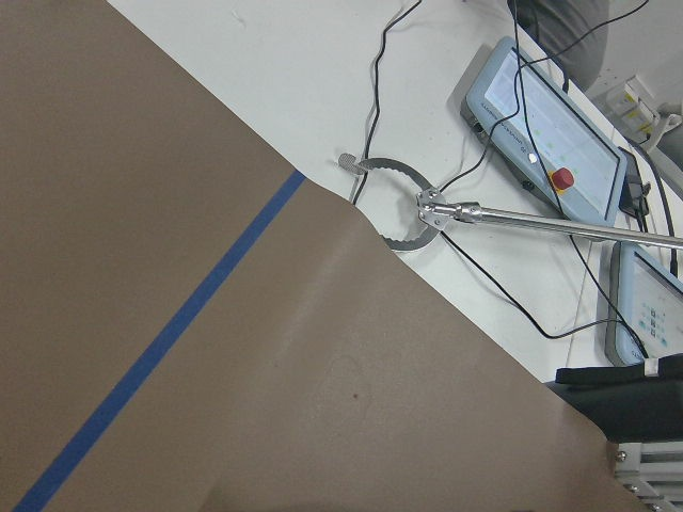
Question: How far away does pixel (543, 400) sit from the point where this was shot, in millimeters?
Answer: 419 mm

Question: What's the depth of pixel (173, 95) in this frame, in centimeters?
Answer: 34.2 cm

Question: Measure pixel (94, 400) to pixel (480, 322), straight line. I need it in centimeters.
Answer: 42.7 cm

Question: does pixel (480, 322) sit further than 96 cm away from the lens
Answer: No

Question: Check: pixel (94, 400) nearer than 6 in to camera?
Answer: No

